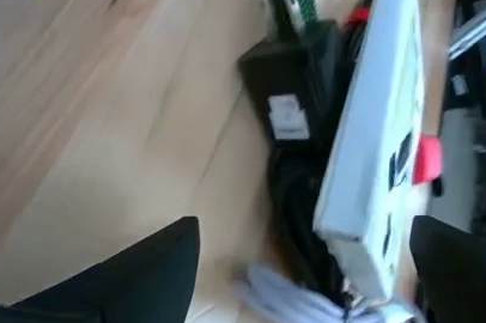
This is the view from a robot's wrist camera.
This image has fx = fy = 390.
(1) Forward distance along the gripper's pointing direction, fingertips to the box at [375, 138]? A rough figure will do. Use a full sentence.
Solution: The gripper's remaining advance to be level with the box at [375, 138] is 3 cm.
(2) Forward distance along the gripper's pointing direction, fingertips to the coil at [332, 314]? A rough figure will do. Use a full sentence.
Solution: The fingertips would draw level with the coil at [332, 314] after a forward move of 3 cm.
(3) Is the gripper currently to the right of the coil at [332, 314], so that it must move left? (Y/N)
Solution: N.
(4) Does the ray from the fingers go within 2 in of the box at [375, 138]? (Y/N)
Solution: Y.
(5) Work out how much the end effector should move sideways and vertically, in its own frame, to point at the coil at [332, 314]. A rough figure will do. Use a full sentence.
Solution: In the gripper's frame, pointing the fingers straight at the coil at [332, 314] calls for a shift of 1 cm to the right and 5 cm down.
